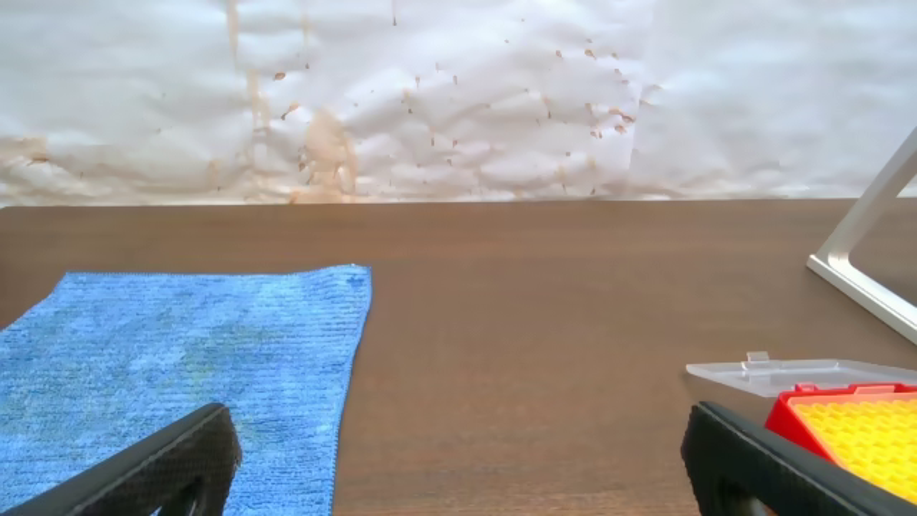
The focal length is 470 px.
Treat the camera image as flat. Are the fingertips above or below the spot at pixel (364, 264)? below
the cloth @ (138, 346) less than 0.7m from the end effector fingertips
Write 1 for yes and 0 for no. 1
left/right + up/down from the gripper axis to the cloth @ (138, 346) left: 0.257m, then down: 0.148m
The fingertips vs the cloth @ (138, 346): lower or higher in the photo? lower
